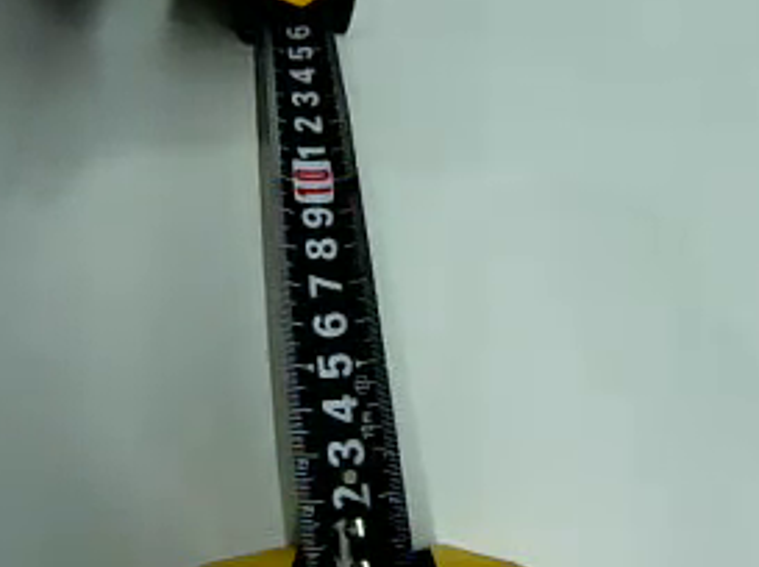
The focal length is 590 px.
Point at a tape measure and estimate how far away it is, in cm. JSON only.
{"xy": [351, 523], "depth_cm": 10.9}
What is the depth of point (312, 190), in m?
0.14
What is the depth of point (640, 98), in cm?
17.8
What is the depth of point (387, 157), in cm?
16.5
